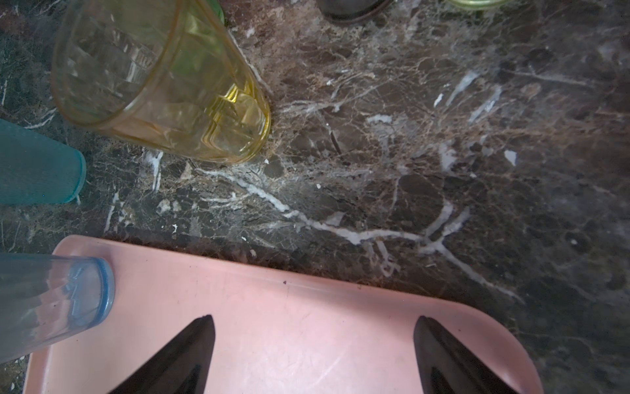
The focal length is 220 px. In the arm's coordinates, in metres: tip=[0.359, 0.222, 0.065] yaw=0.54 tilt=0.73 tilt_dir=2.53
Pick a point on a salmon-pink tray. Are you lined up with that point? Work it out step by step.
Salmon-pink tray: at (309, 334)
Spot straight below the gripper: (336, 304)
Offset right in the image ≈ -0.017 m
Offset up in the image ≈ -0.018 m
Image right, in the arm's axes = (cos(yaw), sin(yaw)) = (cos(0.54), sin(0.54)) = (0.858, 0.514)
Image up, in the arm's axes = (-sin(yaw), cos(yaw)) = (-0.514, 0.858)
Move = offset right · image right + offset up · image up = -0.017 · (0.858, 0.514) + (-0.018) · (-0.514, 0.858) = (-0.005, -0.024) m
New position = tip + move = (0.359, 0.222) + (-0.005, -0.024) = (0.354, 0.198) m
Length of the move = √((-0.005)² + (-0.024)²) = 0.025 m
Lined up (within 0.02 m)? 0.025 ≥ 0.02, so no
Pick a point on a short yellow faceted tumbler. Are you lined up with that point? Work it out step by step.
Short yellow faceted tumbler: at (154, 81)
Spot straight below the gripper: (336, 304)
Offset right in the image ≈ -0.046 m
Offset up in the image ≈ 0.092 m
Image right, in the arm's axes = (cos(yaw), sin(yaw)) = (cos(0.54), sin(0.54)) = (0.858, 0.514)
Image up, in the arm's axes = (-sin(yaw), cos(yaw)) = (-0.514, 0.858)
Move = offset right · image right + offset up · image up = -0.046 · (0.858, 0.514) + 0.092 · (-0.514, 0.858) = (-0.087, 0.055) m
New position = tip + move = (0.359, 0.222) + (-0.087, 0.055) = (0.272, 0.277) m
Length of the move = √((-0.087)² + 0.055²) = 0.103 m
Lined up (within 0.02 m)? 0.103 ≥ 0.02, so no
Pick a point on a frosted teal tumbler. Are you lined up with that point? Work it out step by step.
Frosted teal tumbler: at (53, 184)
Spot straight below the gripper: (336, 304)
Offset right in the image ≈ -0.278 m
Offset up in the image ≈ 0.093 m
Image right, in the arm's axes = (cos(yaw), sin(yaw)) = (cos(0.54), sin(0.54)) = (0.858, 0.514)
Image up, in the arm's axes = (-sin(yaw), cos(yaw)) = (-0.514, 0.858)
Move = offset right · image right + offset up · image up = -0.278 · (0.858, 0.514) + 0.093 · (-0.514, 0.858) = (-0.286, -0.063) m
New position = tip + move = (0.359, 0.222) + (-0.286, -0.063) = (0.073, 0.159) m
Length of the move = √((-0.286)² + (-0.063)²) = 0.293 m
Lined up (within 0.02 m)? 0.293 ≥ 0.02, so no
